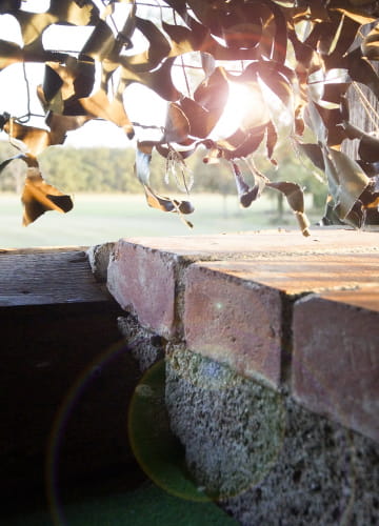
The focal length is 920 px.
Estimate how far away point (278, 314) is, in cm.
68.6
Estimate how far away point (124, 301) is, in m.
0.92
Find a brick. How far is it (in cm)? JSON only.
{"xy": [234, 322], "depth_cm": 73.6}
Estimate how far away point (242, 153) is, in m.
0.75
